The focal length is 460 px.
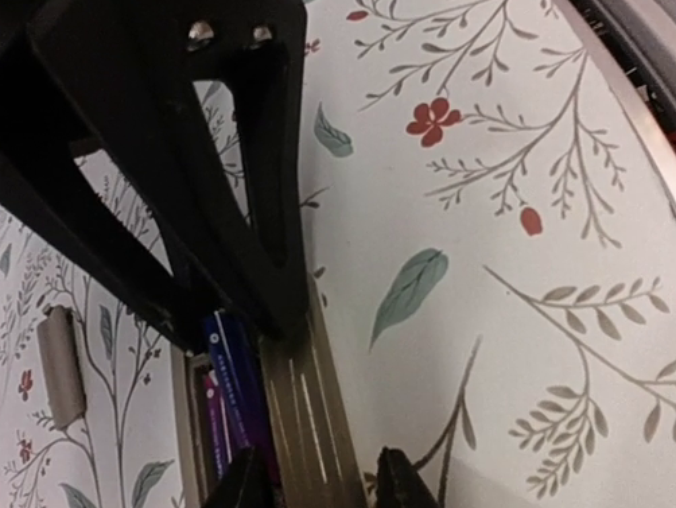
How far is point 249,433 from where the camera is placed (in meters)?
0.099

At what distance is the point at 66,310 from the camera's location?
7.48 inches

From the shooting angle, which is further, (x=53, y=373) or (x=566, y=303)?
(x=53, y=373)

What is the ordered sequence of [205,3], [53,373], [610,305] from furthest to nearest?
[53,373] → [610,305] → [205,3]

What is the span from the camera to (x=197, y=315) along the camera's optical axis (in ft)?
0.332

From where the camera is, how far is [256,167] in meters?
0.105

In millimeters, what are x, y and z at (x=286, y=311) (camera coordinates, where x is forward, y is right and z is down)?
(105, -12, 13)

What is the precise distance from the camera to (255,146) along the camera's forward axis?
105mm

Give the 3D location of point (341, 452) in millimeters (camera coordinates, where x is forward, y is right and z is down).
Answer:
(99, 1, 45)

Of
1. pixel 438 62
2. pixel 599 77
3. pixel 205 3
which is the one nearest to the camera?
pixel 205 3

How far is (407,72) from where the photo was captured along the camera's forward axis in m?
0.157

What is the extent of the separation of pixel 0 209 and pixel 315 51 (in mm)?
314

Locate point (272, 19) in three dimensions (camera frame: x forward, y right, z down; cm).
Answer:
(9.6, -1.5, -5.4)

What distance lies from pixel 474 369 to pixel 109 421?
0.444 ft

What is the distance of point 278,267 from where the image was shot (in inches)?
4.11

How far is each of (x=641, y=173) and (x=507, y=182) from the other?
1.52 inches

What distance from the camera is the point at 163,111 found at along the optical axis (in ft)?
0.223

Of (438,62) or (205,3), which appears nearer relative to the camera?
(205,3)

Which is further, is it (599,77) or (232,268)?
(599,77)

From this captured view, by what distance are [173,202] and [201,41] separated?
0.032 metres

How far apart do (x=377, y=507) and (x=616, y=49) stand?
16.1 centimetres

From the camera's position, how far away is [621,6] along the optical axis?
0.126 metres

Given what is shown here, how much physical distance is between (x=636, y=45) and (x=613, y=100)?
0.035m
